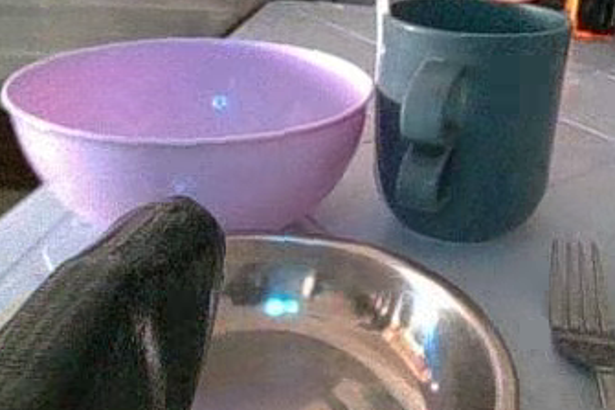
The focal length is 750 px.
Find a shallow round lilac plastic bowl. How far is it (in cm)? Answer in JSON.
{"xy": [224, 118], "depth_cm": 33.6}
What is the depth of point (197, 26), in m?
0.62
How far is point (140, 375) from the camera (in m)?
0.07
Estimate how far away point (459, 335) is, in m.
0.22
